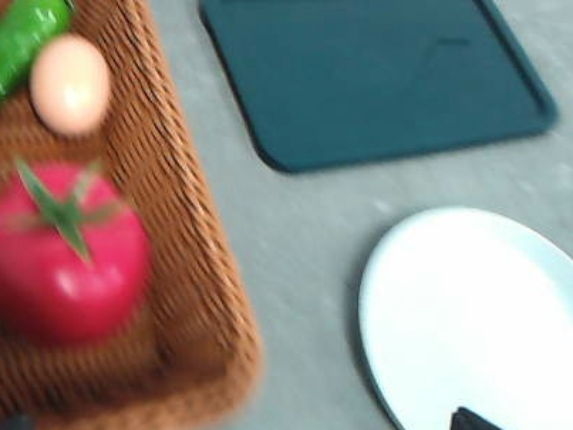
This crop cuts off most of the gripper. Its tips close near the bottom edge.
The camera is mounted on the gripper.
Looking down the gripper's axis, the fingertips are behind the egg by 10.3 inches.
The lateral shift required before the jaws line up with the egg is 3.8 inches left.
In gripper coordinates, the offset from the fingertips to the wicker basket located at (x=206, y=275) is 0.8 inches left, 1.6 inches down and 7.5 inches forward.
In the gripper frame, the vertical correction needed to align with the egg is 1.7 inches up.
